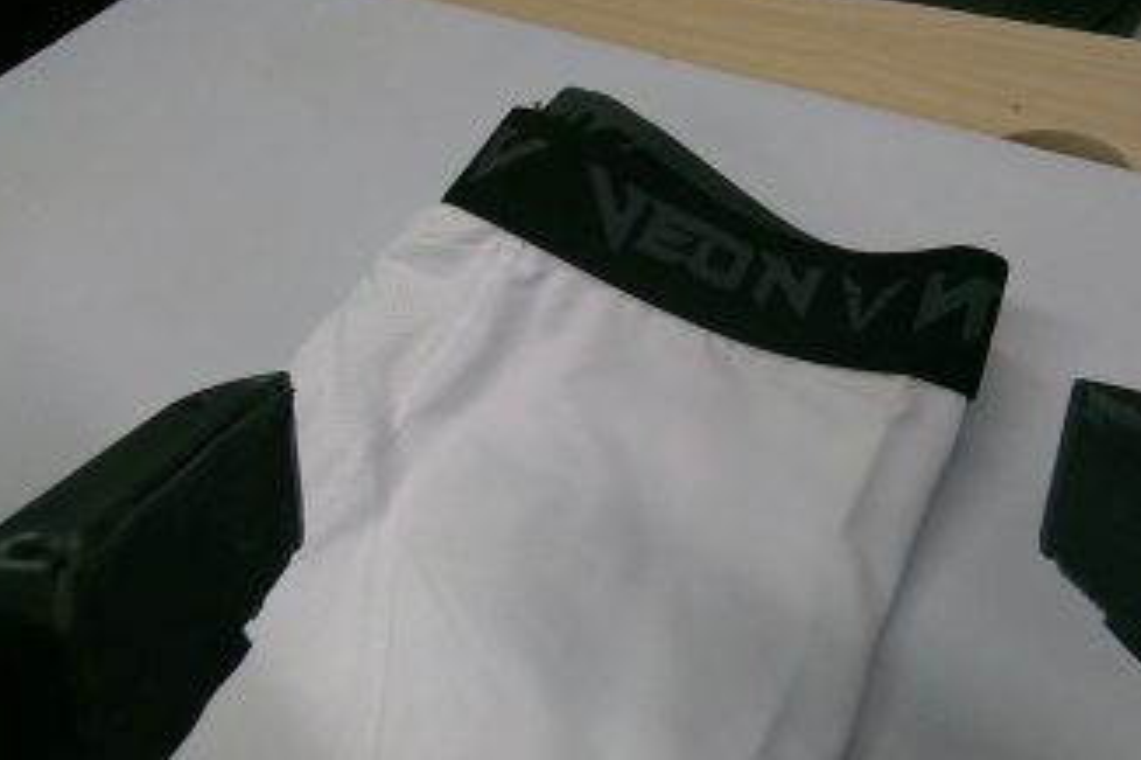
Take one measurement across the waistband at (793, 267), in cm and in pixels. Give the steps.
Real span ≈ 14.2 cm
Endpoints: (486, 143), (989, 347)
Span in pixels = √((989 − 486)² + (347 − 143)²) = 543 px
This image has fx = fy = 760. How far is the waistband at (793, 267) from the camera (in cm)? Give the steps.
Depth = focal length × real span / span in pixels = 760 × 14.2 / 543 = 19.9 cm
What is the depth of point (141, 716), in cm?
6.1
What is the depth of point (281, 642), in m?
0.19
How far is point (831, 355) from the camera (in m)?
0.18
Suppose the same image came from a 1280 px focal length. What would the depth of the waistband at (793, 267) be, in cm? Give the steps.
Depth = focal length × real span / span in pixels = 1280 × 14.2 / 543 = 33.5 cm
